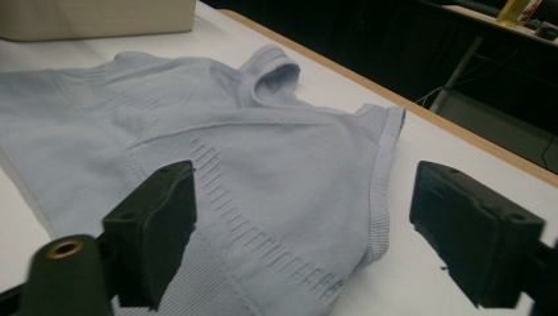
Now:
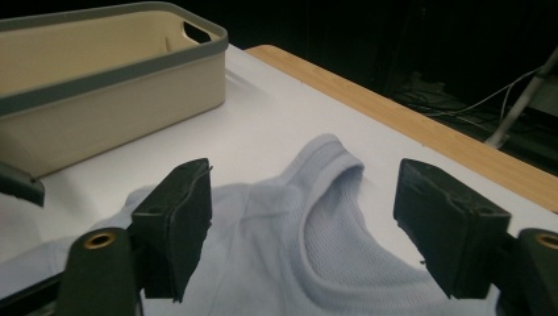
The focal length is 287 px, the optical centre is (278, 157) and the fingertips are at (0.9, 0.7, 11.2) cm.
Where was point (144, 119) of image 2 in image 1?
[126, 19]
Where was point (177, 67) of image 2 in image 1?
out of view
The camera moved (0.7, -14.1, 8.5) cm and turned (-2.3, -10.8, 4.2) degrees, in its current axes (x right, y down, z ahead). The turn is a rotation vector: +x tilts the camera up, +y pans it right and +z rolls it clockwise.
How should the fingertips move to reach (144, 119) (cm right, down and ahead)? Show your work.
Match in image 1: (126, 19)
Lens distortion: small
With the camera's turn undone = (126, 19) rotated by (2.3, 10.8, -4.2) degrees = (178, 25)
Parallax in y = 25 - 119 = -94 px
Pixels from centre = 25 - 157 = -132 px
Depth = (focal length × move down - pixels from centre × move ahead) / parallax = (287 × (-14.1) - (-132) × 8.5) / (-94) = (-4046.7 - (-1122)) / (-94) = -2924.7 / (-94) = 31.1 cm
Right of the camera = (x - centre x) × depth / focal length = (144 - 278) × 31.1 / 287 = -14.5 cm
Down from the camera = (y - centre y) × depth / focal length = (119 - 157) × 31.1 / 287 = -4.1 cm
Offset = (right, down, depth) - fingertips = (-14.5, -4.1, 31.1) - (0.9, 0.7, 11.2) = (-15.4, -4.8, 19.9) cm
Would closing now pinch that exact spot? no
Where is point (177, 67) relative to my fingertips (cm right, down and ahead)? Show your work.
Match in image 1: out of view, so can't triangulate
Depth ≈ 29.8 cm
Right of the camera = (x - centre x) × depth / focal length = (177 - 278) × 29.8 / 287 = -10.5 cm
Down from the camera = (y - centre y) × depth / focal length = (67 - 157) × 29.8 / 287 = -9.3 cm
Offset = (right, down, depth) - fingertips = (-10.5, -9.3, 29.8) - (0.9, 0.7, 11.2) = (-11.4, -10.0, 18.6) cm
Would closing now pinch that exact spot? no
